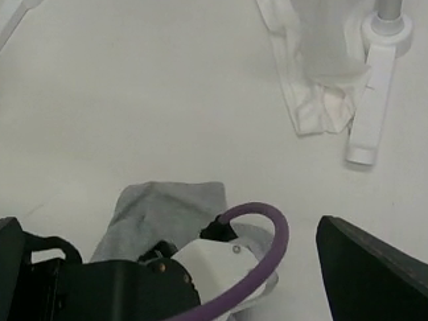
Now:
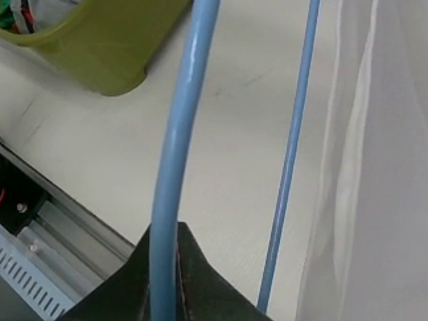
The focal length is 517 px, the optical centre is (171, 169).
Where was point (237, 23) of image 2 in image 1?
[12, 153]
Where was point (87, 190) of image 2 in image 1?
out of view
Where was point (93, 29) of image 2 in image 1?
out of view
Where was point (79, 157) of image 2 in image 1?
out of view
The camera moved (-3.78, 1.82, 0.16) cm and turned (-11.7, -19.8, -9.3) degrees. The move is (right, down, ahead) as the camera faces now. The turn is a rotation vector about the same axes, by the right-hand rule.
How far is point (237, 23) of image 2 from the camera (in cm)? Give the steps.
In image 1: (12, 153)
Lens distortion: small
Without the rotation = (12, 153) rotated by (11.7, 19.8, 9.3) degrees = (207, 37)
Shift in x = 207 - 237 = -30 px
Pixels from centre = 207 - 171 = 36 px
Depth = (focal length * move right - pixels from centre * move ahead) / shift = (517 * (-3.78) - 36 * 0.16) / (-30) = (-1954.26 - 5.76) / (-30) = -1960.02 / (-30) = 65.3 cm
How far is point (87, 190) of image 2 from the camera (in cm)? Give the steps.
In image 1: out of view, so can't triangulate
Depth: about 63.7 cm
